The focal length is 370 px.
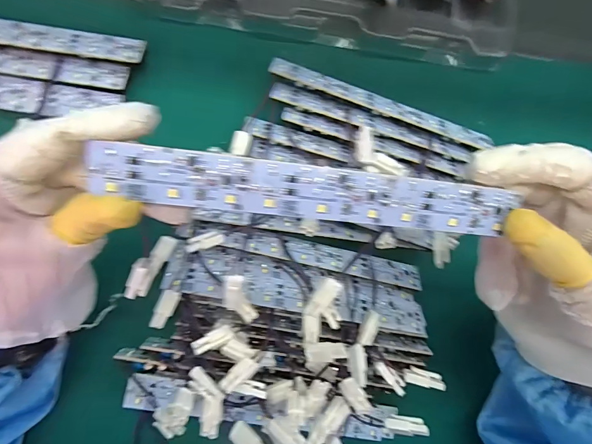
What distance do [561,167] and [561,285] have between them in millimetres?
53

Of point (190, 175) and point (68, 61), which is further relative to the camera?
point (68, 61)

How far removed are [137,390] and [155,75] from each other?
246 mm

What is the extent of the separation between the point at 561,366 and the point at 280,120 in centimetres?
23.8

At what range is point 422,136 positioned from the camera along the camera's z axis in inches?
11.91

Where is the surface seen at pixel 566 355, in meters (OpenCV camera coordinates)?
(0.145, 0.071, 0.200)

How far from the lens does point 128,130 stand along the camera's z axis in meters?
0.142

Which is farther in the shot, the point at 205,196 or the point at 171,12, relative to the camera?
the point at 171,12

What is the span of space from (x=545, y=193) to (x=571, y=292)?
0.052 meters

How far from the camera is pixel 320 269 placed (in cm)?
29.7

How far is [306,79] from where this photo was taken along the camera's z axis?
287mm

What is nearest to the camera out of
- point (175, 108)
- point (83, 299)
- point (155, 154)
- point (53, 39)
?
point (155, 154)

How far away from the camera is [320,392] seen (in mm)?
227

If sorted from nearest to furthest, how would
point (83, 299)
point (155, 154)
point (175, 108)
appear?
point (155, 154) → point (83, 299) → point (175, 108)

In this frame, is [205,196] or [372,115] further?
[372,115]

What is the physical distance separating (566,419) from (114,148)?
26.6cm

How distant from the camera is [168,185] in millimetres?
153

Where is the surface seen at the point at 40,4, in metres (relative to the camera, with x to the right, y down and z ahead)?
(-0.505, -0.431, 0.730)

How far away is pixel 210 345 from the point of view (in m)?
0.243

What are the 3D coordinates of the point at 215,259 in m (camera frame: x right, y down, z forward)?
(-0.061, 0.028, 0.281)

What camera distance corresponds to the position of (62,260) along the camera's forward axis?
0.526 feet

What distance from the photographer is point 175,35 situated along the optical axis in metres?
0.311

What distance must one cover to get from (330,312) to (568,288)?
13.8cm
